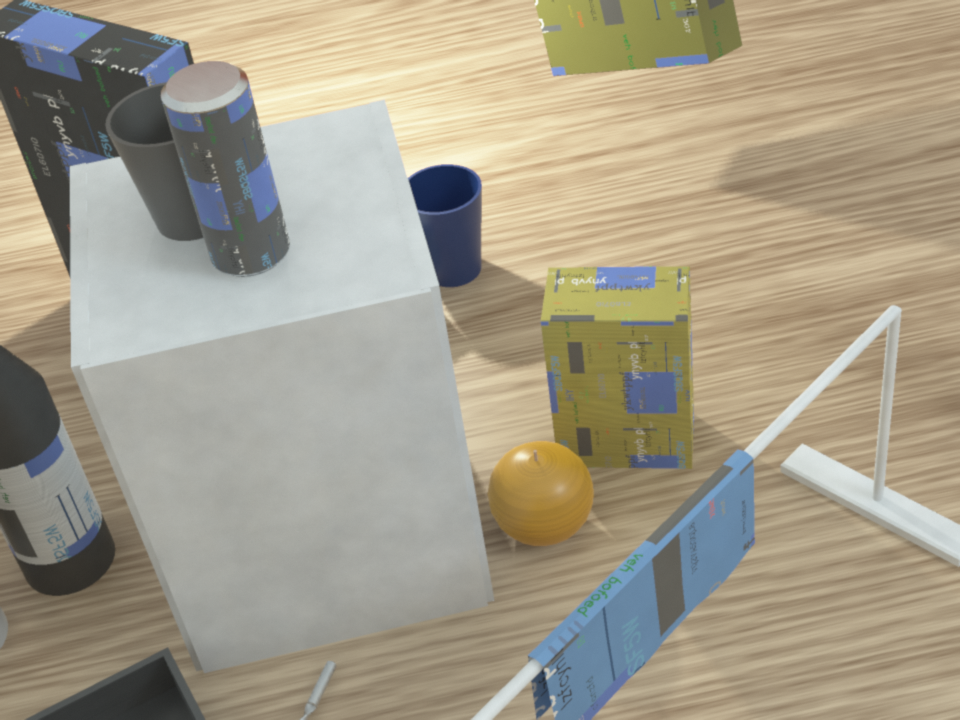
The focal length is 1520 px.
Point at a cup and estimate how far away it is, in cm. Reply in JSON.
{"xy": [452, 227], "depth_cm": 138.8}
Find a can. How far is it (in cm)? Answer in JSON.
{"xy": [226, 167], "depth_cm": 91.9}
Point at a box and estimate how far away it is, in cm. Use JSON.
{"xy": [621, 364], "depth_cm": 117.2}
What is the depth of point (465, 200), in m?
1.442
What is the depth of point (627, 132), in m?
1.600
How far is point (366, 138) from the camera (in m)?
1.081
